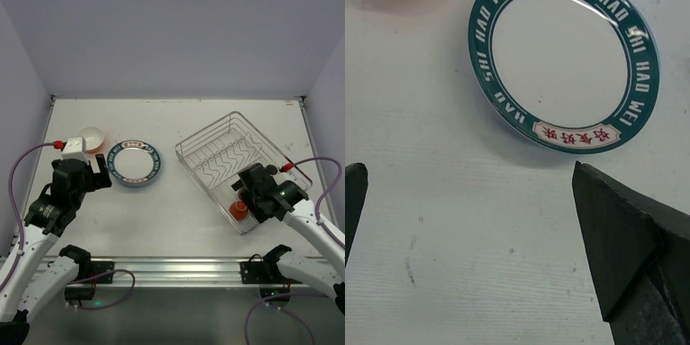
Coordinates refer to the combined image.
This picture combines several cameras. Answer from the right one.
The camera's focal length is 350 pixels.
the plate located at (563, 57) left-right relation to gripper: Right
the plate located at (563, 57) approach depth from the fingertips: 22 centimeters
